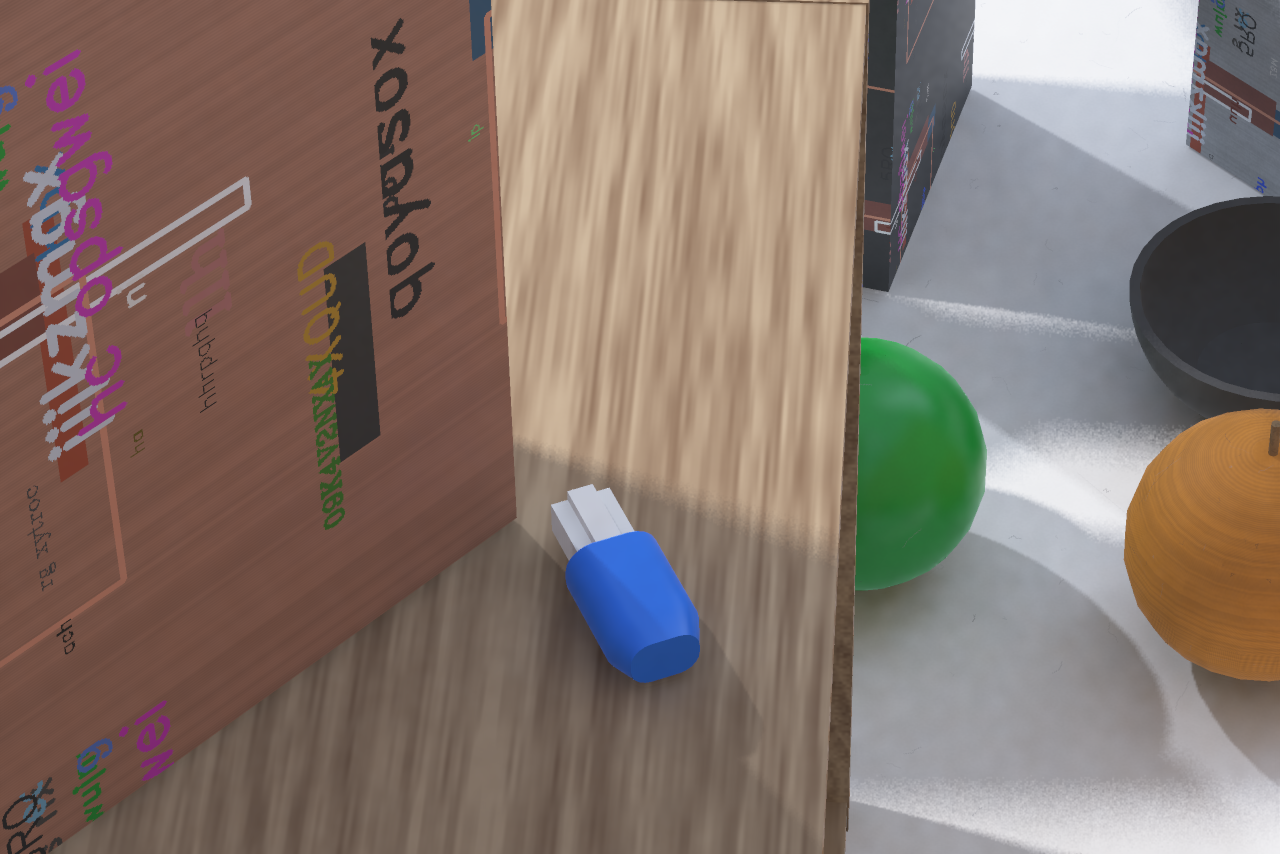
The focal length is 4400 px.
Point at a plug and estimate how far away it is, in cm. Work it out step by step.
Pixel: (625, 588)
Edges: (578, 607), (666, 558)
Size in the image = sqrt((666 - 578)^2 + (607 - 558)^2) = 101 px
Actual size: about 1.8 cm
Depth = focal length * actual size / size in the image = 4400 * 1.8 / 101 = 78.4 cm
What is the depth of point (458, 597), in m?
0.807
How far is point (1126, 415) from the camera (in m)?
1.224
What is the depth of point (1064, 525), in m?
1.193
